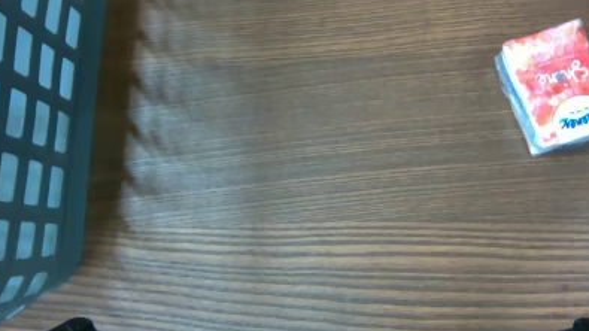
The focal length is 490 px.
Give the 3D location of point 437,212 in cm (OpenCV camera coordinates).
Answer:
(9.6, 3.2, 31.8)

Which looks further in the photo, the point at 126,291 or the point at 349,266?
the point at 126,291

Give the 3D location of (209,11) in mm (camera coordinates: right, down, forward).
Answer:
(-64, -119, 381)

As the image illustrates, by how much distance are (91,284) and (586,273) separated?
0.34m

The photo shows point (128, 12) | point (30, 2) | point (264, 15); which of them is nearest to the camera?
point (30, 2)

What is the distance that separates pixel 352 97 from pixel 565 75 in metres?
0.14

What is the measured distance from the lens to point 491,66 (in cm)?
32.6

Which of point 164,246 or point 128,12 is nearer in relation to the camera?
point 164,246

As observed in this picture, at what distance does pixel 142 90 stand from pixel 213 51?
6.3cm

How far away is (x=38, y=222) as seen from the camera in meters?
0.31

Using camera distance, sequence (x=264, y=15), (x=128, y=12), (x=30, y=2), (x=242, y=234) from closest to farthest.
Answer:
(x=30, y=2) < (x=242, y=234) < (x=264, y=15) < (x=128, y=12)

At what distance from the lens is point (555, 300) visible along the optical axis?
292 mm

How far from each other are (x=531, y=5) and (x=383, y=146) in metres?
0.14

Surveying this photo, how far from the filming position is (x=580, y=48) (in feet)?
0.95

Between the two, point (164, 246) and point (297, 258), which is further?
point (164, 246)

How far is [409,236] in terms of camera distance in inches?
12.58

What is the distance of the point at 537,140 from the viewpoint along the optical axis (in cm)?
28.8

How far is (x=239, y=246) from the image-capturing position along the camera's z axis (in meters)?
0.34

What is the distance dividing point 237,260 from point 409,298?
12.1 cm

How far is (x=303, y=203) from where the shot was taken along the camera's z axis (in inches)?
13.36

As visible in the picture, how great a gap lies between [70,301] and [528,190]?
0.33 m

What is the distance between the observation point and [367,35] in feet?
1.15

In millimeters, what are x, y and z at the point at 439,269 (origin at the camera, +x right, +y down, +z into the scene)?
(96, 69, 312)
